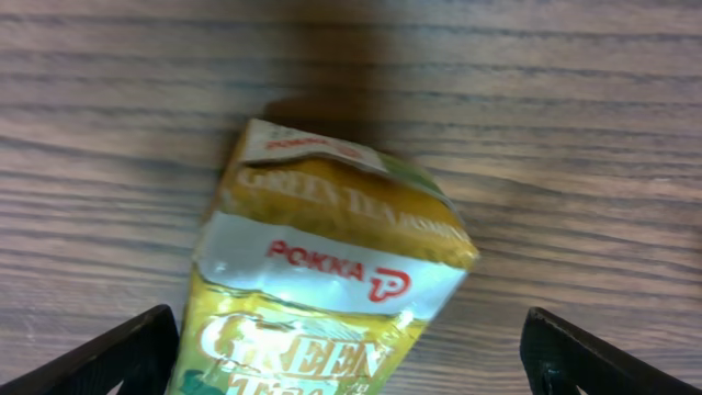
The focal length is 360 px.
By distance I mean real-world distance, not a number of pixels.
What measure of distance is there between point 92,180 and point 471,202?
119mm

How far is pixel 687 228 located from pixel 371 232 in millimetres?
125

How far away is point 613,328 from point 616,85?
99 mm

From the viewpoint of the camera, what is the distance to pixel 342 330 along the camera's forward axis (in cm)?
7.4

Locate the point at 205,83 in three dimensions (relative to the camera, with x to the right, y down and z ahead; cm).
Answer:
(-3.9, -3.1, 9.8)

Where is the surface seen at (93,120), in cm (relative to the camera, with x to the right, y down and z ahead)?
(-7.3, -2.2, 10.1)

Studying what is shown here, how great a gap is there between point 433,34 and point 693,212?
0.359ft

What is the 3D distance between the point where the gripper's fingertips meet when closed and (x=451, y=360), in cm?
7.5

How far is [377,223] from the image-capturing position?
0.238 feet

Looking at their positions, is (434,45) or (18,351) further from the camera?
(18,351)

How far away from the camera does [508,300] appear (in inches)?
5.27

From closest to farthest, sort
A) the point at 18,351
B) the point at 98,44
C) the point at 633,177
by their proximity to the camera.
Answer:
the point at 98,44 < the point at 633,177 < the point at 18,351

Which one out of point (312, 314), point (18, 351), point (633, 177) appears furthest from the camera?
point (18, 351)

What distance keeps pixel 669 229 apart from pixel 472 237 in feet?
0.23

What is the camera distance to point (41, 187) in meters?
0.11

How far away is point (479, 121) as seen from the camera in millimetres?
105

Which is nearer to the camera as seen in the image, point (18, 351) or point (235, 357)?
point (235, 357)

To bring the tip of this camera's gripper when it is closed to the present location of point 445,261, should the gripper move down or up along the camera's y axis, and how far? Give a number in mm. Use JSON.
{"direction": "up", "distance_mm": 21}

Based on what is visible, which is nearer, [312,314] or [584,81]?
[312,314]

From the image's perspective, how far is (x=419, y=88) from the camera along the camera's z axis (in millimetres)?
100

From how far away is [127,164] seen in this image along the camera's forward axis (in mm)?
107

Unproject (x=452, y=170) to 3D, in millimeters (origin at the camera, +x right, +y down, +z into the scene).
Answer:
(33, -8, 111)

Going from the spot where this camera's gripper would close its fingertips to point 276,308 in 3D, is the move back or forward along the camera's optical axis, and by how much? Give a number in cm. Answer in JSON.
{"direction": "back", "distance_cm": 2.6}

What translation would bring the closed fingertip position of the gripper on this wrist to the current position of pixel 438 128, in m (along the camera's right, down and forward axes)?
(0.027, -0.055, 0.011)

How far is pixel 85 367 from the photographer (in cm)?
6.4

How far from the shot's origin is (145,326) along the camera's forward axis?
0.08m

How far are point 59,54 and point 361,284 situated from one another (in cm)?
9.9
